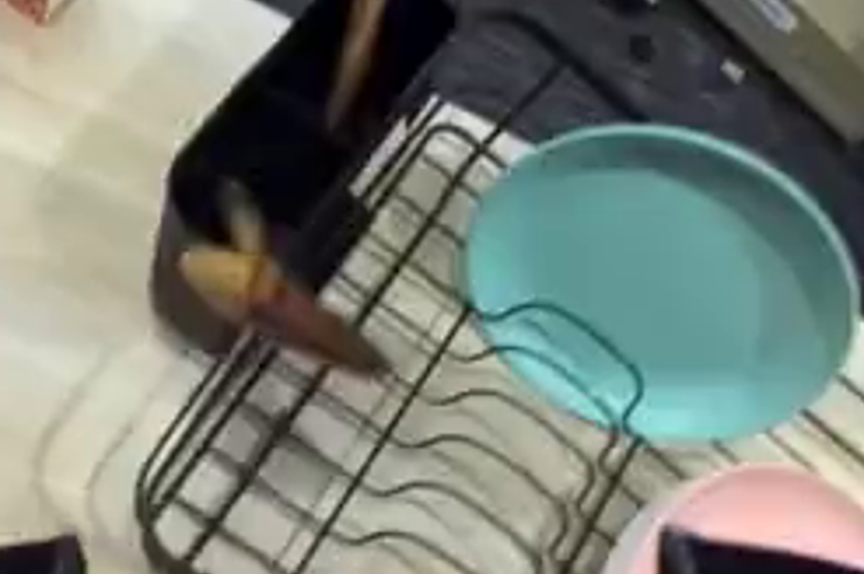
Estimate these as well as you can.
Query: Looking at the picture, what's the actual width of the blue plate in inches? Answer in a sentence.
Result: The breadth of the blue plate is about 6.7 inches.
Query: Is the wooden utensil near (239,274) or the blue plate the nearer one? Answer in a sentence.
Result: Measured from the camera, the closer of the wooden utensil near (239,274) and the blue plate is the wooden utensil.
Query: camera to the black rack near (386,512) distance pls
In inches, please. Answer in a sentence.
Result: The range from the camera to the black rack near (386,512) is 23.4 inches.
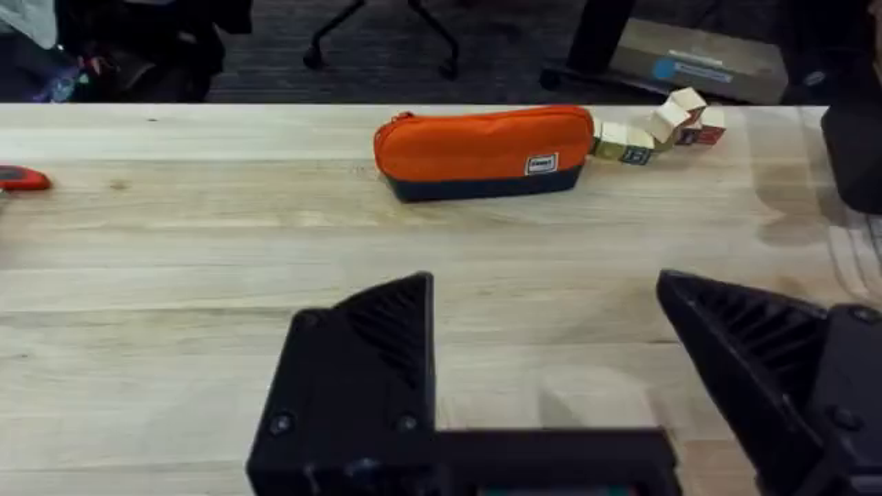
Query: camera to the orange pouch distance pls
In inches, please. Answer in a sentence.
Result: The range from the camera to the orange pouch is 20.3 inches.
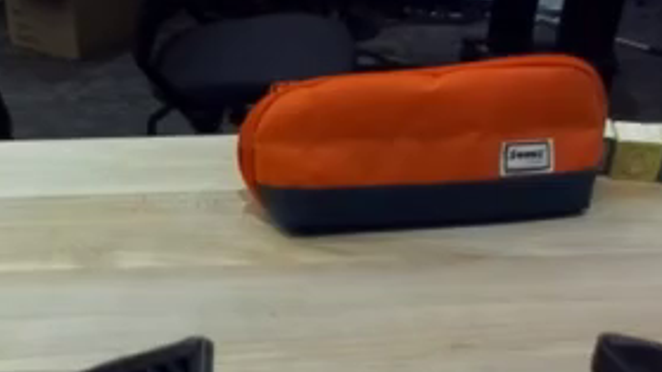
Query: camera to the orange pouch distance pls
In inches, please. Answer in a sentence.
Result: The range from the camera to the orange pouch is 20.8 inches.
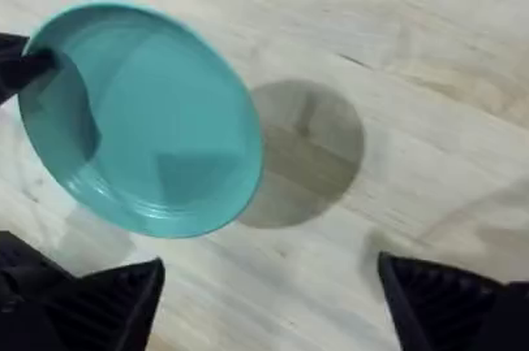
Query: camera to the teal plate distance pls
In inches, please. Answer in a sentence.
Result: The range from the camera to the teal plate is 13.5 inches.
